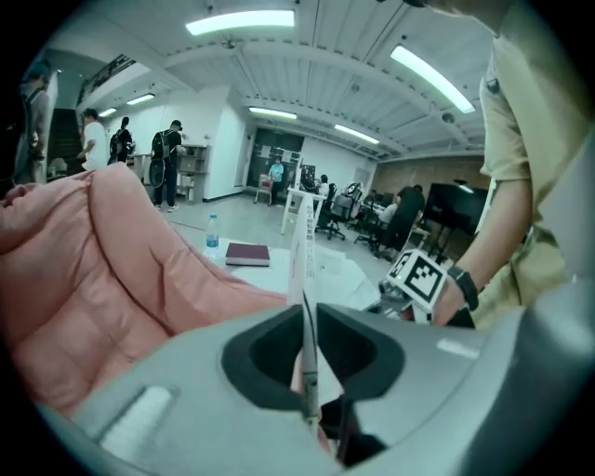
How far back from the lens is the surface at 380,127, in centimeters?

Approximately 267.7 cm.

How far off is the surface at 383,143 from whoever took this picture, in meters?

Approximately 3.090 m.

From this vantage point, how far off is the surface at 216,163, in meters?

Approximately 2.675 m.

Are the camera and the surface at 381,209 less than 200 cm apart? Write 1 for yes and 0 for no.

0

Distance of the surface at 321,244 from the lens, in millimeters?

Approximately 2381 mm.

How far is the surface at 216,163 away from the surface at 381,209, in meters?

Approximately 4.286 m.

